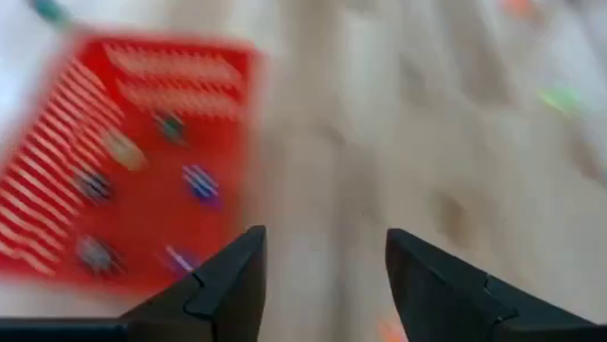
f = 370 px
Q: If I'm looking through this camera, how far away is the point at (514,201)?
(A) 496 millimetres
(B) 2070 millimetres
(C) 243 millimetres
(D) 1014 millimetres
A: (C) 243 millimetres
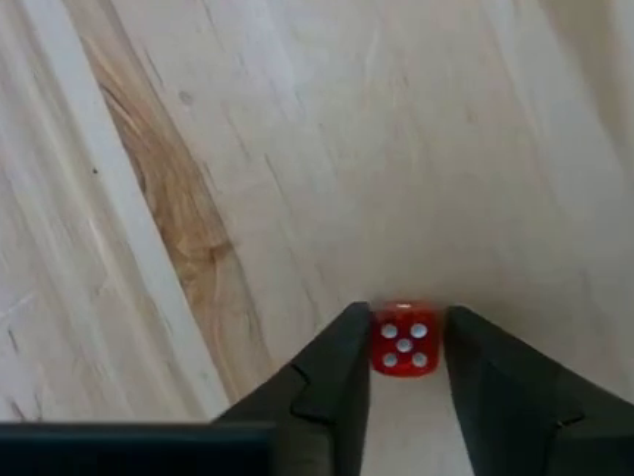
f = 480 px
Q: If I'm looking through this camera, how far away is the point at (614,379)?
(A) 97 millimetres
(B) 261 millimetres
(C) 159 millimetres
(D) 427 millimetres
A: (A) 97 millimetres
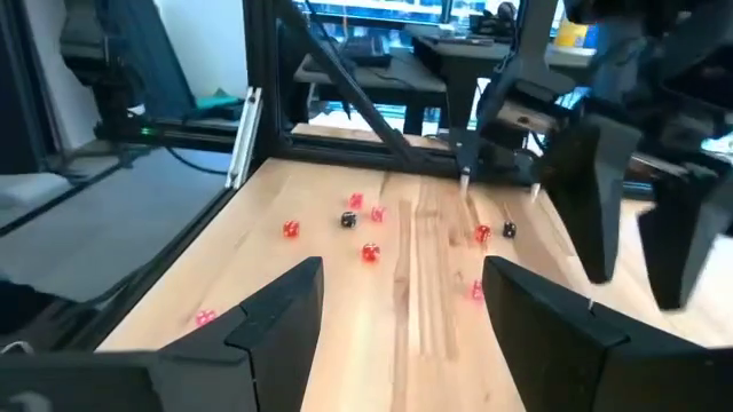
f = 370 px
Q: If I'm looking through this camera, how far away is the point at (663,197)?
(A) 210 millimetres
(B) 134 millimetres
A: (A) 210 millimetres
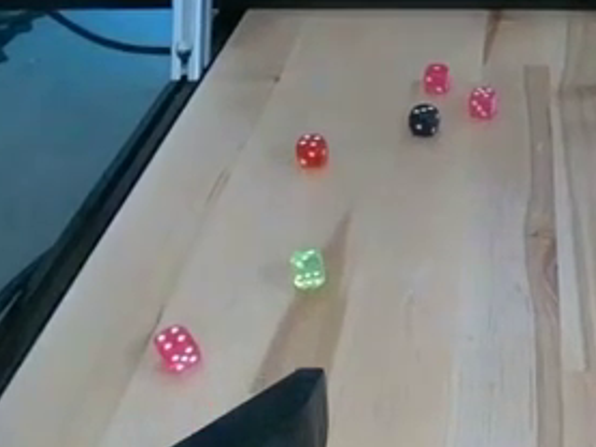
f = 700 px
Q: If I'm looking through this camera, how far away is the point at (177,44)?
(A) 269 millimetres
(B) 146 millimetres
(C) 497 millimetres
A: (C) 497 millimetres
